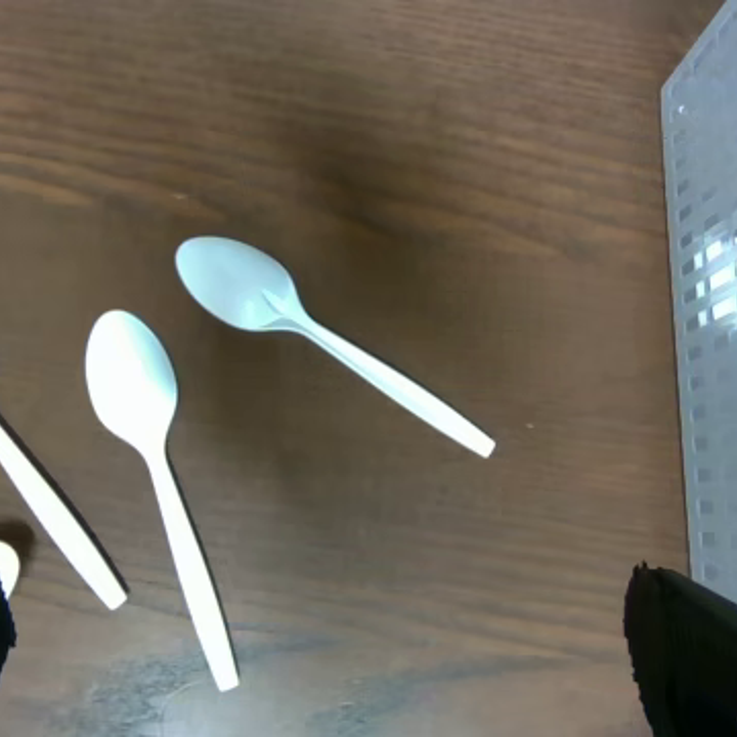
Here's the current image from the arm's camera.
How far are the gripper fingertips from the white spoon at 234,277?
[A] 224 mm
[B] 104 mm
A
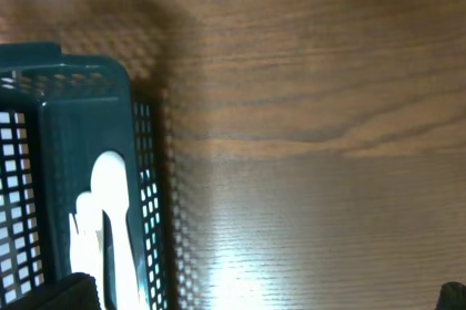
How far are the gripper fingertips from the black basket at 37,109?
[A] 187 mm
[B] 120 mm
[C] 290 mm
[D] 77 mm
C
